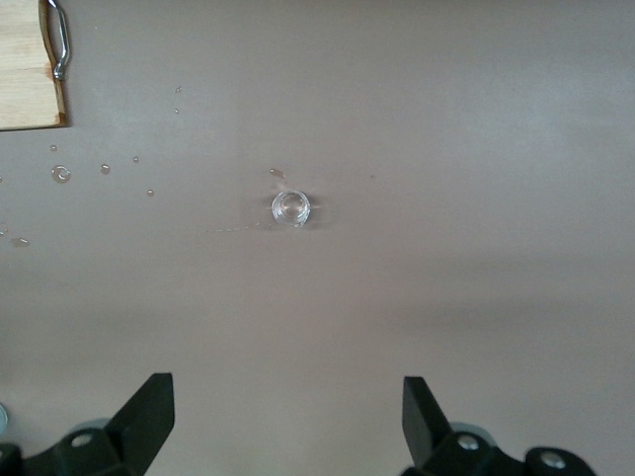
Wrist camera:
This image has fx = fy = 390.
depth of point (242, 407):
62.4 centimeters.
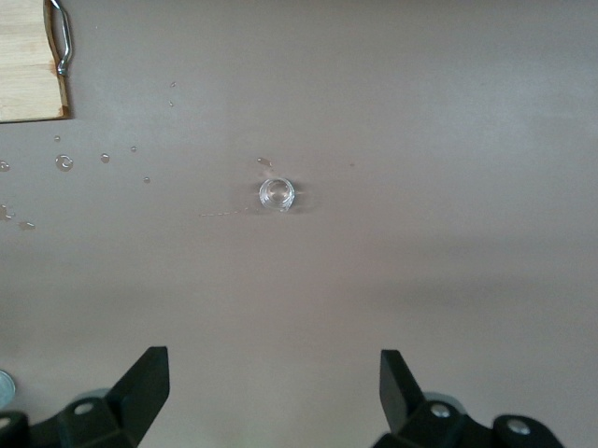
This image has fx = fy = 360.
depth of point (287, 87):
54.0 centimeters.
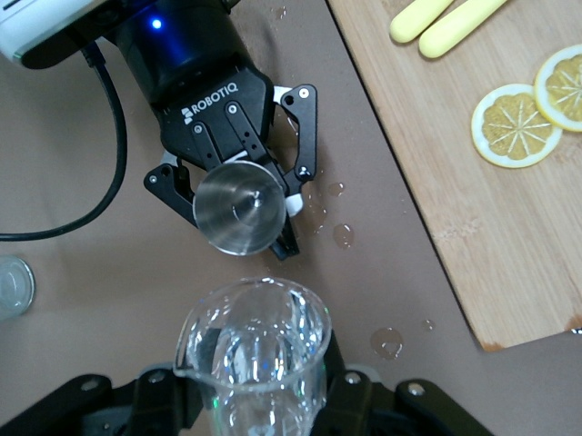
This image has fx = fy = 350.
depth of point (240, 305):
16.3 centimeters.
